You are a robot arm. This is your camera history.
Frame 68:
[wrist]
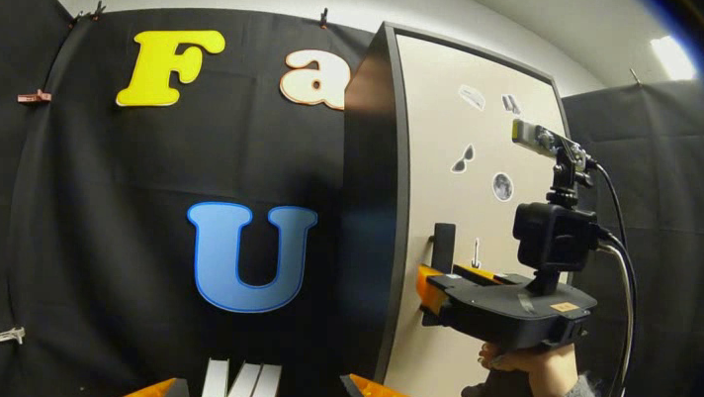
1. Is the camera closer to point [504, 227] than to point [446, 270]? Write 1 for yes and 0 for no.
0
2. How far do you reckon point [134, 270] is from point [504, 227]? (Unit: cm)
roughly 76.9 cm
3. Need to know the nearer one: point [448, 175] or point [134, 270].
point [448, 175]
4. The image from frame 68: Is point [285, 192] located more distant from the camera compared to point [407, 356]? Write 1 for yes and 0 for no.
1
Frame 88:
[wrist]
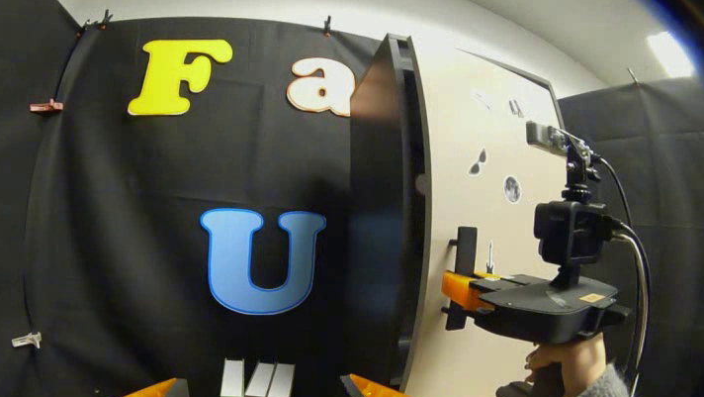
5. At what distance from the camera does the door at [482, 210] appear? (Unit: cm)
roughly 44.9 cm
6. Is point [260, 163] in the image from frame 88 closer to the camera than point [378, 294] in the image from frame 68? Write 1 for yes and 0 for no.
0
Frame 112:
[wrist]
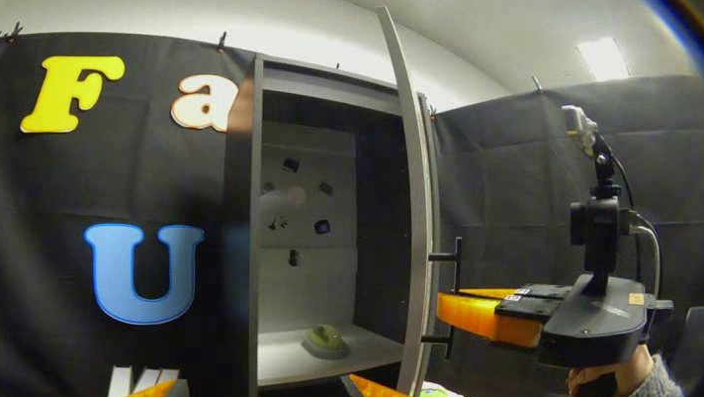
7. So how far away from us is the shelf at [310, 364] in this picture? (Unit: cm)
roughly 51.7 cm
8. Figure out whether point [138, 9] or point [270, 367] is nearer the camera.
point [270, 367]
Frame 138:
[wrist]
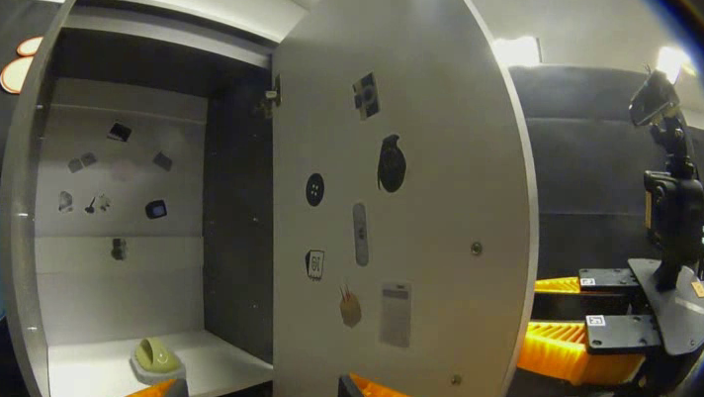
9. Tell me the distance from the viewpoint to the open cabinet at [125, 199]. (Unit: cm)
roughly 50.8 cm
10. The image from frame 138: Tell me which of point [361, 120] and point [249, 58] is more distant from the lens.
point [249, 58]
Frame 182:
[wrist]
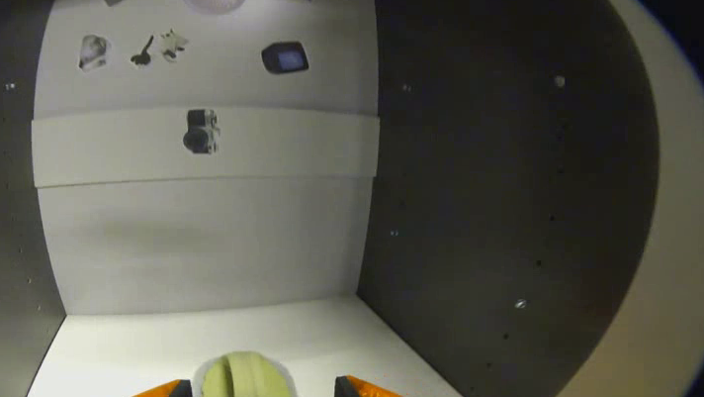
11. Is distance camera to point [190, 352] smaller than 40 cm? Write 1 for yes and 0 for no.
1
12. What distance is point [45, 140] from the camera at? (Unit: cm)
roughly 18.7 cm
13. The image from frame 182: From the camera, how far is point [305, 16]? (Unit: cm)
roughly 29.0 cm
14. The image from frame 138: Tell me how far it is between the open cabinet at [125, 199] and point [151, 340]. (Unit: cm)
roughly 32.7 cm
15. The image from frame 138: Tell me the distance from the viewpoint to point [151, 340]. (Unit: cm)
roughly 37.1 cm
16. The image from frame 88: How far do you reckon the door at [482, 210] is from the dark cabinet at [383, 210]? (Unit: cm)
roughly 16.7 cm
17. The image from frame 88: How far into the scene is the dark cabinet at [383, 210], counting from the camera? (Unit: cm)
roughly 52.8 cm
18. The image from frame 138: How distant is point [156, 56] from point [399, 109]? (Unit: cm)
roughly 41.9 cm
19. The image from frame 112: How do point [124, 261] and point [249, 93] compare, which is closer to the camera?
point [249, 93]
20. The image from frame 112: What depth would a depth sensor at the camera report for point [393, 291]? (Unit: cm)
roughly 72.4 cm
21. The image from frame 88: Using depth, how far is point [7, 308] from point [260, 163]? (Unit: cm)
roughly 76.2 cm
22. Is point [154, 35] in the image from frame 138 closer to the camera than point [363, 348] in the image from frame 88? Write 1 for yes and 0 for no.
1
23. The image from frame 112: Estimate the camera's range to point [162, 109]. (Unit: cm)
roughly 77.4 cm
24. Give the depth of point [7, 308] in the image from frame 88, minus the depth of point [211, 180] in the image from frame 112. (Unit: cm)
-52.4 cm
